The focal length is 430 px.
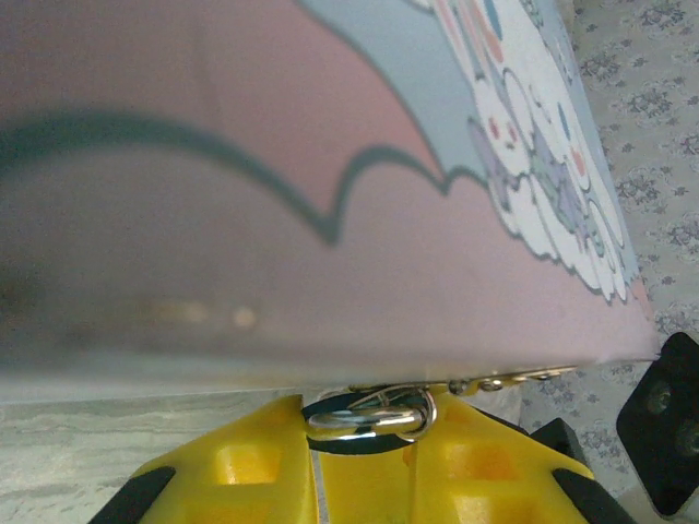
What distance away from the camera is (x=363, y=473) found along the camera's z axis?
4.36 inches

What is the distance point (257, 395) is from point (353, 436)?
111 mm

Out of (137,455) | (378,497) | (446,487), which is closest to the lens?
(446,487)

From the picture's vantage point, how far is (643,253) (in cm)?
56.5

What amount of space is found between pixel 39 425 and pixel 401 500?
0.316 feet

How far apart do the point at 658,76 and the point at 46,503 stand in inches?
28.83

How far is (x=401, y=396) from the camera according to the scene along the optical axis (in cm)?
7.9

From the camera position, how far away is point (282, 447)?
7.0 centimetres

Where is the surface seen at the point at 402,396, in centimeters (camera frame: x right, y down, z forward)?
(0.9, 2.5, 7.9)

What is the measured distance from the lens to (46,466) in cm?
11.5

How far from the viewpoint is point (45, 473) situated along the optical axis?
0.115 metres

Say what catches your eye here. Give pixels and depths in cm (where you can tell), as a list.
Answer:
- picture tin (273, 218)
- padlock (370, 418): 7.5 cm

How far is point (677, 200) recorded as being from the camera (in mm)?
546

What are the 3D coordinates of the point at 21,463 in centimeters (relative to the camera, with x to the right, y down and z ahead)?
(-8.6, 5.2, 11.0)

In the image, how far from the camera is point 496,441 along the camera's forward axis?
0.232 feet

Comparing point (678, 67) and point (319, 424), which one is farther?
point (678, 67)

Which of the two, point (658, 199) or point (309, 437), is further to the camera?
point (658, 199)

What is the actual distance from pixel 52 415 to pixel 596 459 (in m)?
0.655
